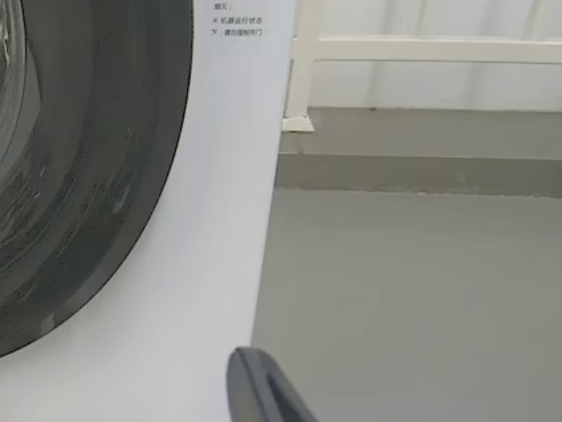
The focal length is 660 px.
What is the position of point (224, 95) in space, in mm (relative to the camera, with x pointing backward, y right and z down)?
(-397, -33, -67)

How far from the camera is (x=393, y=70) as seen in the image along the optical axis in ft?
4.599

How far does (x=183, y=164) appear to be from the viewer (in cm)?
41.4

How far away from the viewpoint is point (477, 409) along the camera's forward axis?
795 mm

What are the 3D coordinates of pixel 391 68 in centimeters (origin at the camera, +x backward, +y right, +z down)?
(-139.8, 19.7, -27.0)

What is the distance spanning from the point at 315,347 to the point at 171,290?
42.8cm

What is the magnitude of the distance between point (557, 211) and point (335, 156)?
36.0 centimetres

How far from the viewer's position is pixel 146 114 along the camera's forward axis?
0.346 m

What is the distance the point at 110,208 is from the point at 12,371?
7.76 inches

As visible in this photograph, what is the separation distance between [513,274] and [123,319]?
28.70 inches

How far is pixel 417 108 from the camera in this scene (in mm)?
1451

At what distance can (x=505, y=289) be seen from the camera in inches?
40.33

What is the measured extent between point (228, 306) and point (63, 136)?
173 millimetres

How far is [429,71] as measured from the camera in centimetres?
141.3

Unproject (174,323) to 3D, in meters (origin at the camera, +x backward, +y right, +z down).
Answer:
(-0.472, -0.074, 0.080)

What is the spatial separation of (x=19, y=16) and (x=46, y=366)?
26.2 cm

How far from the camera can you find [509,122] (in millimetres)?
1421

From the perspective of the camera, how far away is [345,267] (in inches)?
40.60
